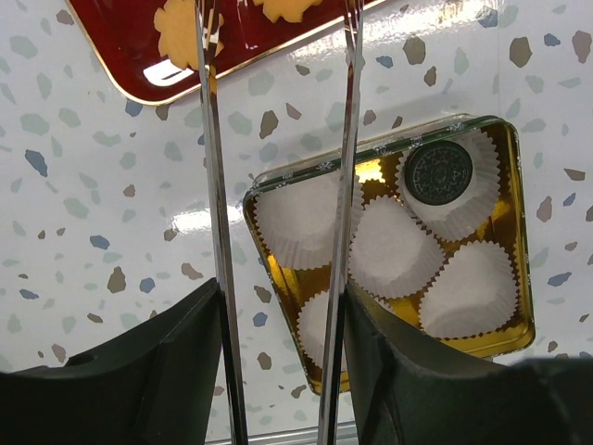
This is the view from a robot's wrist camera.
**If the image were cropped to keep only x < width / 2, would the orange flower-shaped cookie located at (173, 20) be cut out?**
no

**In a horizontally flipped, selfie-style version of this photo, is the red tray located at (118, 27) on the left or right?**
right

